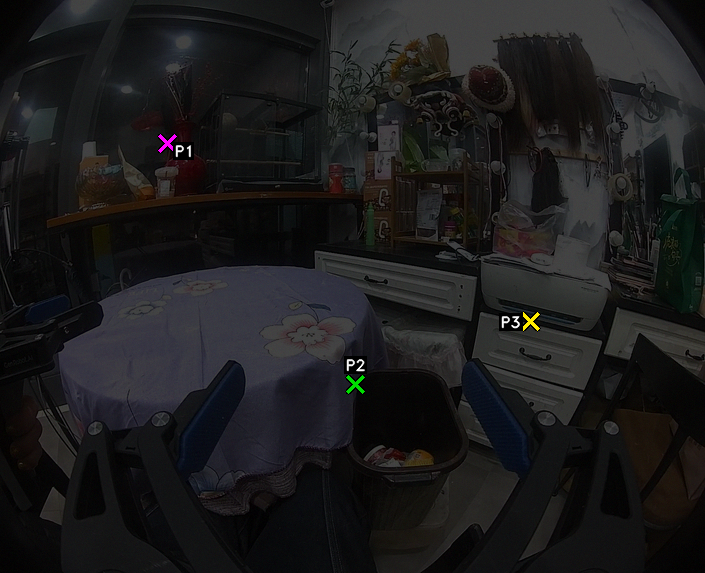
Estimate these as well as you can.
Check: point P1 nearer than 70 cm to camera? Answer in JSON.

{"estimate": false}

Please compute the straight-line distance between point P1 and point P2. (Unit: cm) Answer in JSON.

{"estimate_cm": 171.6}

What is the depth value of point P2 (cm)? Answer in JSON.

{"estimate_cm": 43.9}

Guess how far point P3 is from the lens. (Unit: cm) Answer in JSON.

{"estimate_cm": 67.9}

